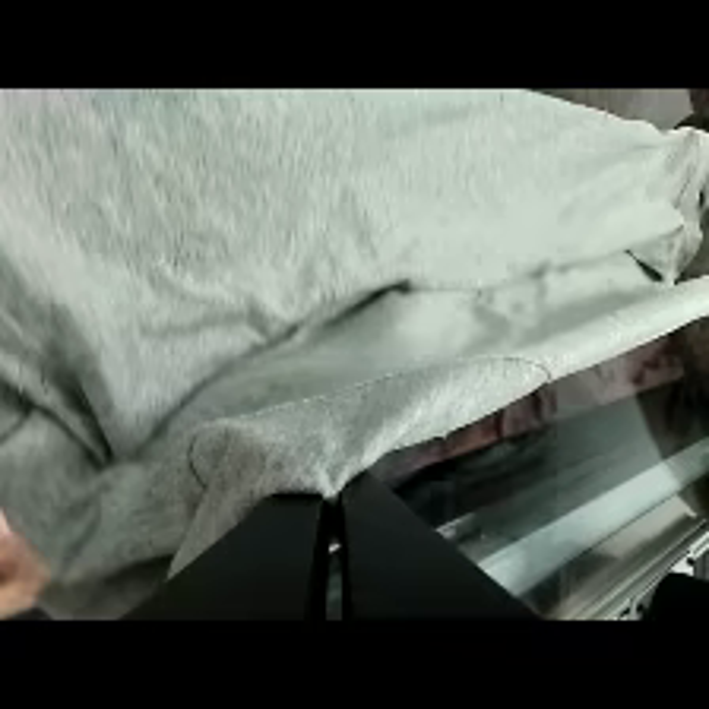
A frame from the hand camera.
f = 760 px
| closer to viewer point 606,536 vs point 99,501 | Point 99,501. |
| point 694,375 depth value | 30.0 inches. |
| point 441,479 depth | 18.3 inches. |
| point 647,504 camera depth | 27.8 inches. |
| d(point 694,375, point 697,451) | 3.4 inches. |
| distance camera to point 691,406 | 30.1 inches. |
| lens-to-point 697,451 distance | 31.2 inches. |
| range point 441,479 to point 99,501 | 9.2 inches. |
